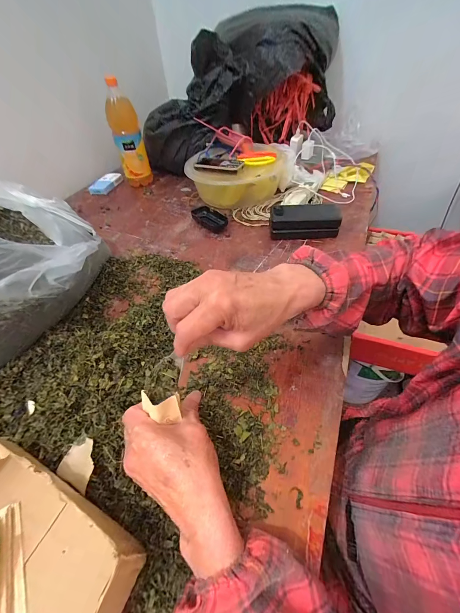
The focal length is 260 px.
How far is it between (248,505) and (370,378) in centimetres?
83.0

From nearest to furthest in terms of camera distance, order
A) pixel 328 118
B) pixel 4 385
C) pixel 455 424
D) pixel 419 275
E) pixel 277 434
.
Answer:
pixel 455 424 < pixel 419 275 < pixel 277 434 < pixel 4 385 < pixel 328 118

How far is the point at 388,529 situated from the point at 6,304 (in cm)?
51.7

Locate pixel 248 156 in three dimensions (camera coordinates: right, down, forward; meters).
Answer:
(0.050, -0.397, 0.694)

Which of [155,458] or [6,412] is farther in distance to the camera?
[6,412]

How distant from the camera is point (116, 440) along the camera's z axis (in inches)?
12.76

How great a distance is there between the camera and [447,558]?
20.1cm

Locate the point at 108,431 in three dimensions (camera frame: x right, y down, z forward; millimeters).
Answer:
(-151, 155, 327)

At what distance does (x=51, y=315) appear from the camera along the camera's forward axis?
44.3cm

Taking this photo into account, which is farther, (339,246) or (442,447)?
(339,246)

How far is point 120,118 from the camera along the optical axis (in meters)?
0.76

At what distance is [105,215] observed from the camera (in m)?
0.75

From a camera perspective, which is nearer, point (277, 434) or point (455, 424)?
point (455, 424)

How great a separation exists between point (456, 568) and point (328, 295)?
0.756 ft

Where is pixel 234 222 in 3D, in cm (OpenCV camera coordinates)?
(1.1, -21.9, 68.5)

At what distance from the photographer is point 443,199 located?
3.954 feet

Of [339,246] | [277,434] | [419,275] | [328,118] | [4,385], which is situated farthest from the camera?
[328,118]

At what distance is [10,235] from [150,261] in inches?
9.54

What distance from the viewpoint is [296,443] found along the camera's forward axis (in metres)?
0.33

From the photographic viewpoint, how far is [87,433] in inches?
12.64

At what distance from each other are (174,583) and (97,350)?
28.2cm

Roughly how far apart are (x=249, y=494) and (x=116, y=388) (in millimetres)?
215

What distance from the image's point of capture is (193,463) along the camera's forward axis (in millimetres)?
242
